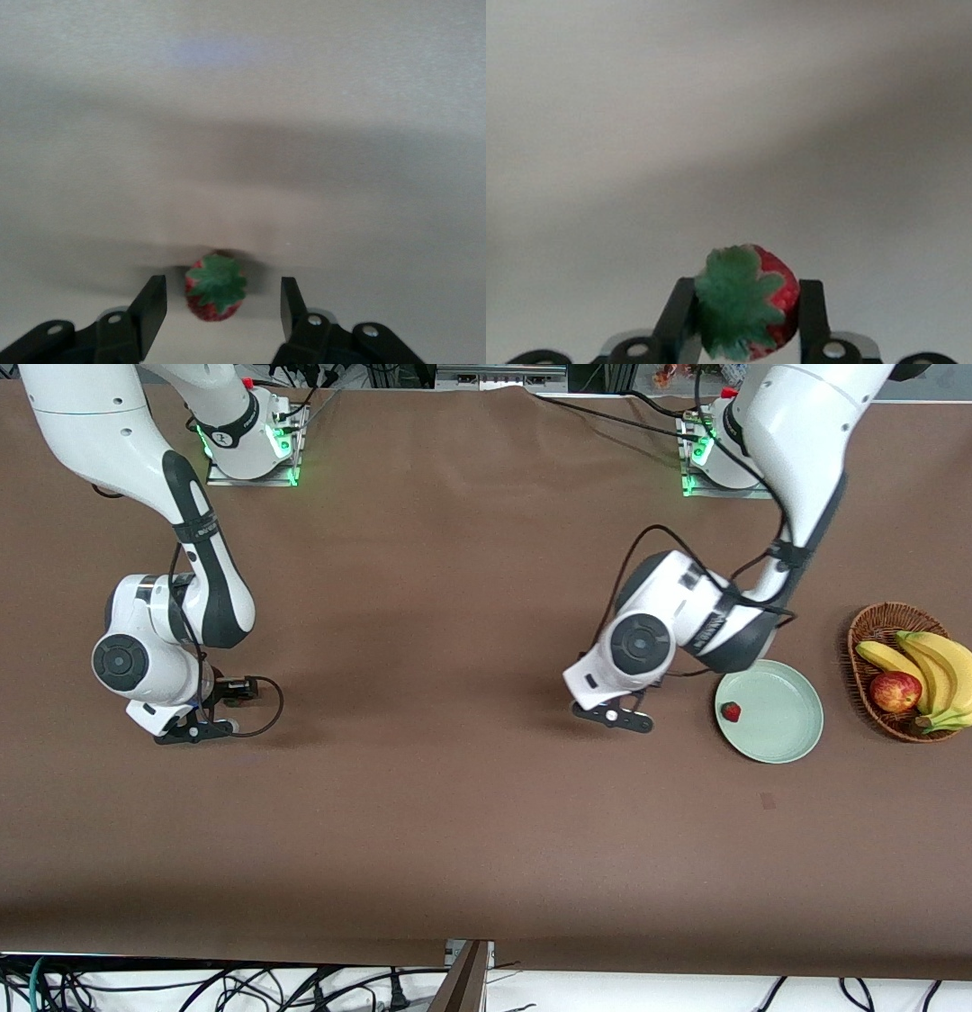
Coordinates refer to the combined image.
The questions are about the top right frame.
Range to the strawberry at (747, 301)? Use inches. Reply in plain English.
Measured from the camera, the strawberry at (747, 301) is 5.5in away.
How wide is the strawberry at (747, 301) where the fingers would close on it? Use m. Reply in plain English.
In reality, the strawberry at (747, 301) is 0.028m wide.
